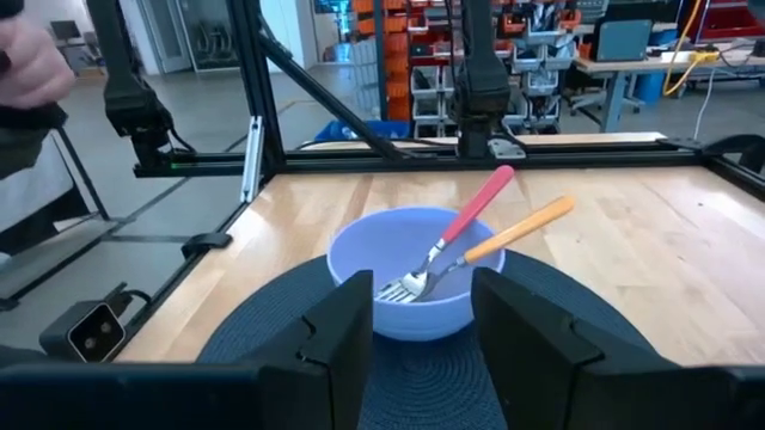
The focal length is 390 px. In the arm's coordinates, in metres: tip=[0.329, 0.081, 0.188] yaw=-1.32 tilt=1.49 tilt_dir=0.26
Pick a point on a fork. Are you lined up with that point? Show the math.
Fork: pixel (412, 281)
Spot straight below the gripper: below the picture
Offset right in the picture ≈ 0.003 m
Offset up in the picture ≈ 0.208 m
Picture right, in the arm's axes = (cos(yaw), sin(yaw)) = (cos(-1.32), sin(-1.32)) = (0.248, -0.969)
Picture up, in the arm's axes = (-sin(yaw), cos(yaw)) = (0.969, 0.248)
Move = offset right * picture right + offset up * picture up = 0.003 * (0.248, -0.969) + 0.208 * (0.969, 0.248) = (0.202, 0.049) m
Target = tip + move = (0.329, 0.081) + (0.202, 0.049) = (0.531, 0.130) m
Distance to move = sqrt(0.202^2 + 0.049^2) = 0.208 m
Lined up (within 0.02 m)? 0.208 >= 0.02, so no
